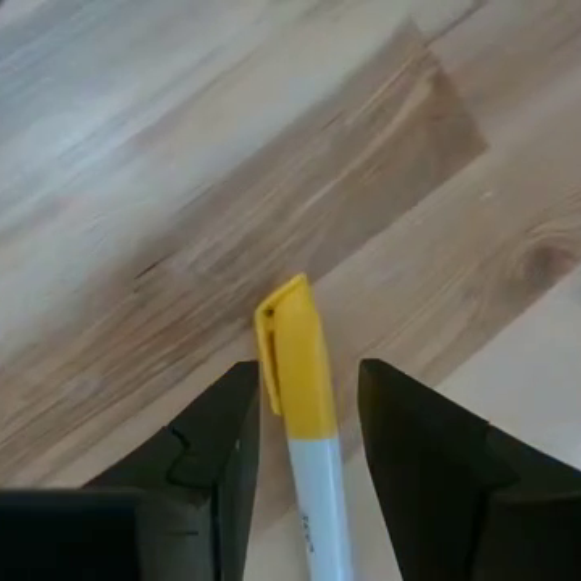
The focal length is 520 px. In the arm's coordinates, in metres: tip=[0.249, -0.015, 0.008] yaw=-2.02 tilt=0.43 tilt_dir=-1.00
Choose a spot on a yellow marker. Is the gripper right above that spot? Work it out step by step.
Yellow marker: at (289, 333)
Going straight down, the gripper lands at: (296, 377)
Offset right in the picture ≈ -0.002 m
Offset up in the picture ≈ 0.010 m
Picture right, in the arm's axes = (cos(yaw), sin(yaw)) = (cos(-2.02), sin(-2.02)) = (-0.434, -0.901)
Picture up, in the arm's axes = (-sin(yaw), cos(yaw)) = (0.901, -0.434)
Move = offset right × picture right + offset up × picture up = -0.002 × (-0.434, -0.901) + 0.010 × (0.901, -0.434) = (0.010, -0.003) m
New position = tip + move = (0.249, -0.015) + (0.010, -0.003) = (0.259, -0.018) m
Distance to move = √(0.010² + (-0.003)²) = 0.010 m
Lined up (within 0.02 m)? 0.010 < 0.02, so yes
